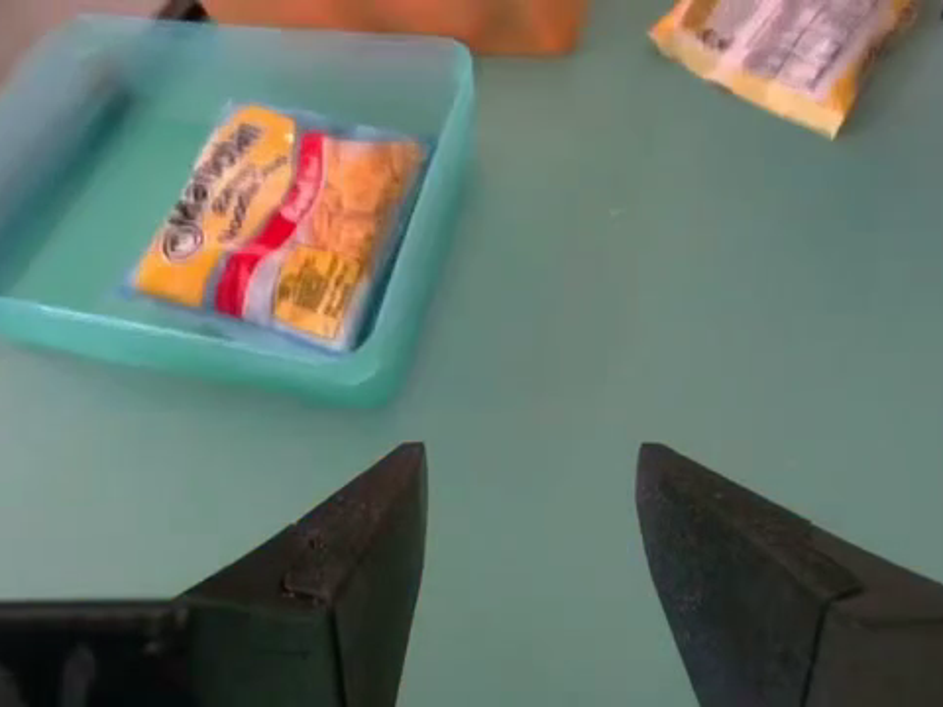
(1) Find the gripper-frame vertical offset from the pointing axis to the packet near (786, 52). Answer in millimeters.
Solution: Shift 97mm up.
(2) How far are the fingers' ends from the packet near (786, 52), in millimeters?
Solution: My estimate: 355mm.
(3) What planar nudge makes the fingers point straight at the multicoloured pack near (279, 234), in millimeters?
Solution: The move is 104mm left and 8mm up.
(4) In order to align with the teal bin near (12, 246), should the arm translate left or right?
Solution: Pretty sure it's left.
